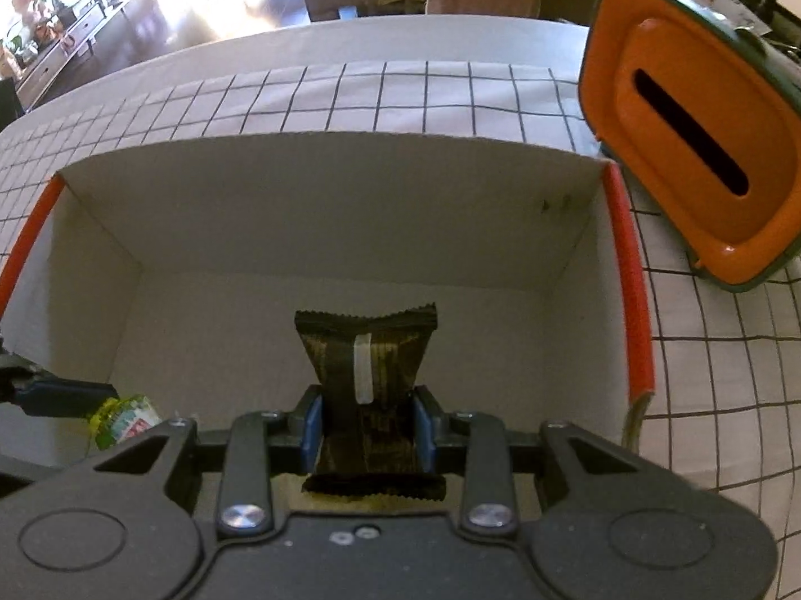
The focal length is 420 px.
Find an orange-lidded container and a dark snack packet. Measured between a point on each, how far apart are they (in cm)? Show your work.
Orange-lidded container: at (705, 156), depth ≈ 16.6 cm
Dark snack packet: at (370, 365), depth ≈ 12.3 cm
Gap in the image plane ≈ 20.9 cm
Depth gap = 16.6 - 12.3 = 4.3 cm
Total distance = sqrt(gap in the image plane^2 + depth gap^2) = sqrt(20.9^2 + 4.3^2) = 21.3 cm
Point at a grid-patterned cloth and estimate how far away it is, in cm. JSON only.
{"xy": [434, 94], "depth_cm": 31.2}
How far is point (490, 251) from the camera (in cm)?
19.5
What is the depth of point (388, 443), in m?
0.12
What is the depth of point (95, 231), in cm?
21.7
